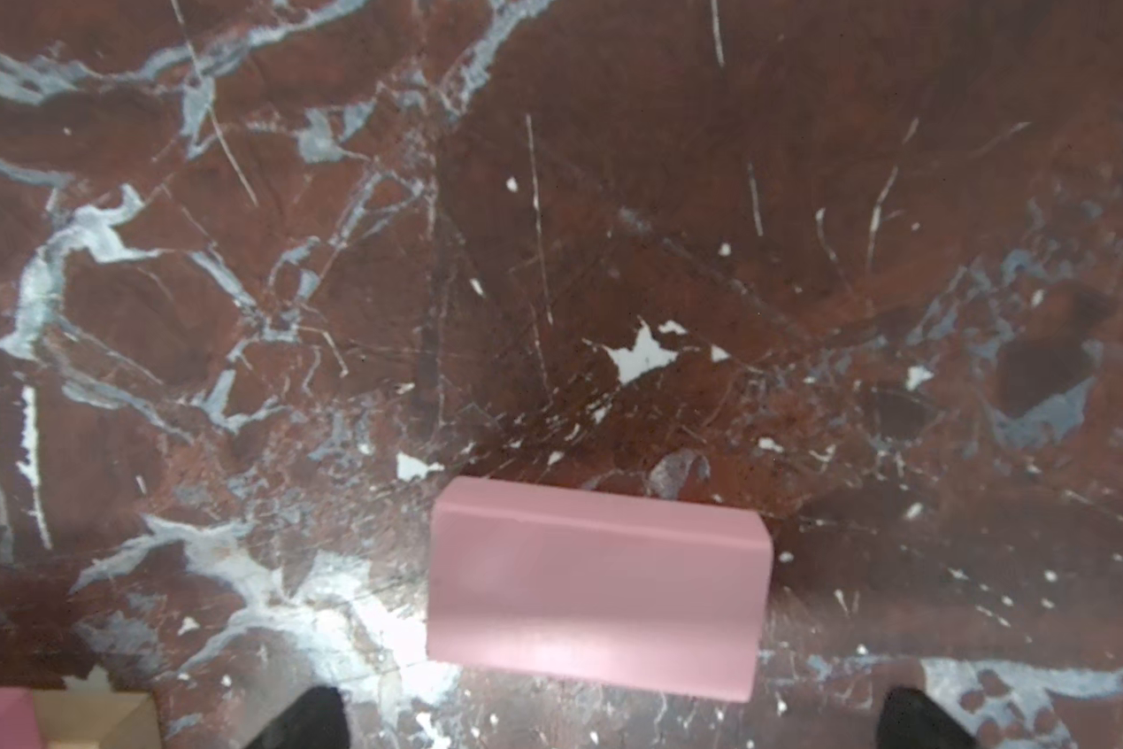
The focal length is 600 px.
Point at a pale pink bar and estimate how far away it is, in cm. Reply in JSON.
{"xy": [588, 585], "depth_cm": 10.6}
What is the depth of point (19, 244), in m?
0.116
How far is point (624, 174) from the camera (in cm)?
10.9
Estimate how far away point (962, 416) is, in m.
0.113
